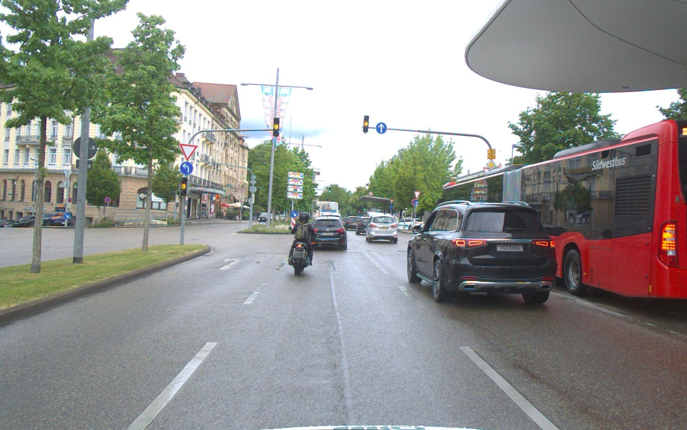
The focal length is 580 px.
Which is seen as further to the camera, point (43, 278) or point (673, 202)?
point (43, 278)

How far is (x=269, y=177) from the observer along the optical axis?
172 feet

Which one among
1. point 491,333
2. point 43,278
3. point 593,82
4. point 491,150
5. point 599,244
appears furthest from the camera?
point 491,150

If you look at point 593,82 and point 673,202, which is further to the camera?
point 593,82

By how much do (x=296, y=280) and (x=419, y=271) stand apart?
9.61 ft

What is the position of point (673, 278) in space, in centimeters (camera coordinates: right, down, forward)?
(495, 98, 881)

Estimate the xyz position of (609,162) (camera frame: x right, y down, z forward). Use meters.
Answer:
(4.83, -0.86, 10.70)

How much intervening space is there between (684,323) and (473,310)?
3.14m

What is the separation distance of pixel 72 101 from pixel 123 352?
811 centimetres

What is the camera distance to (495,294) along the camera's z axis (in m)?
9.59

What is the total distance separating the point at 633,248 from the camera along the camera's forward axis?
9.82 meters

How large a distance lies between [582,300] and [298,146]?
6625 cm

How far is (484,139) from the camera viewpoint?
98.7ft

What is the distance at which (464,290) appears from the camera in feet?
31.5

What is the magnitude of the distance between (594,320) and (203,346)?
5883 mm

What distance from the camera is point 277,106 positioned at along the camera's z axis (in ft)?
164

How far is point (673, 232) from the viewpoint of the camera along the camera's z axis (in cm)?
881

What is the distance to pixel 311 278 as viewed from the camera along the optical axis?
46.5 feet

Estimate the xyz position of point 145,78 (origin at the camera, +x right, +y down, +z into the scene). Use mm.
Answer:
(-6694, -4149, 18937)

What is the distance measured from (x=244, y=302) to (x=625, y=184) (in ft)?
23.0

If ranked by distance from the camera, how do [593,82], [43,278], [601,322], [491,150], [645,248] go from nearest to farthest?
[601,322], [645,248], [43,278], [593,82], [491,150]

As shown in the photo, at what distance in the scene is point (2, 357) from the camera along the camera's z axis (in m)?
5.98

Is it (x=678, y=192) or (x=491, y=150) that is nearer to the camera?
(x=678, y=192)
